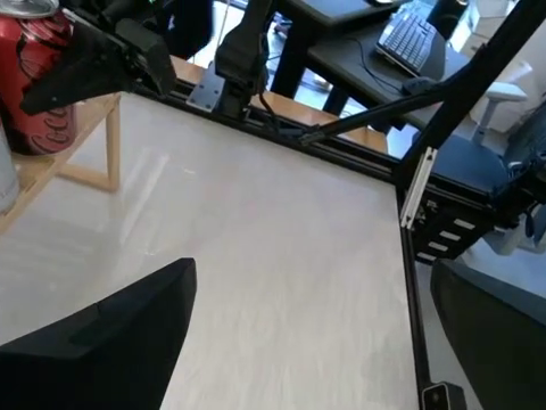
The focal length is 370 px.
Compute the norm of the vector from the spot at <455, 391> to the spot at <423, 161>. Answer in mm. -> 396 millimeters
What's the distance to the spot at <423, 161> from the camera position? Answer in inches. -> 26.6 inches
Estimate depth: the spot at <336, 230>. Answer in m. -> 0.615 meters
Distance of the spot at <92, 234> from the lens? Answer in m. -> 0.476 meters
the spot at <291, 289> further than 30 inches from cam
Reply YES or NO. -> NO
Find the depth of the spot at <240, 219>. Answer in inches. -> 22.4 inches
